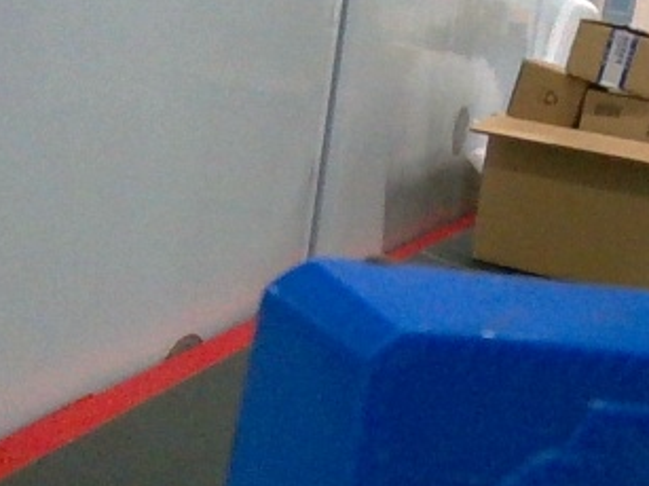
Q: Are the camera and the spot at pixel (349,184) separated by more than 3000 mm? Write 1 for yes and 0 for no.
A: 0
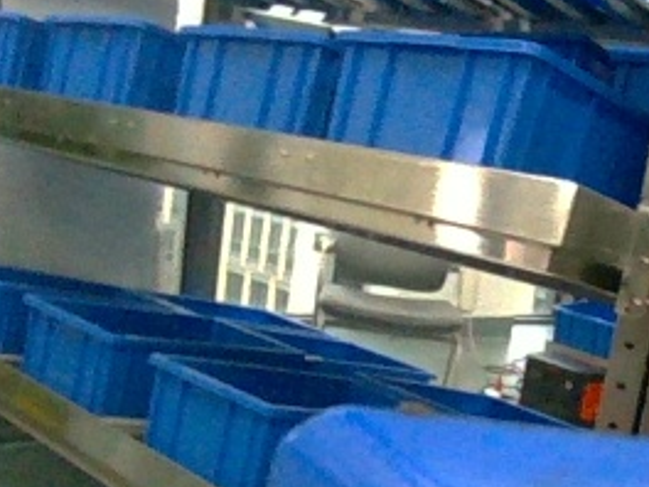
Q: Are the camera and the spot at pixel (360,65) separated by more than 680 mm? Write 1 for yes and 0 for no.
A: 1
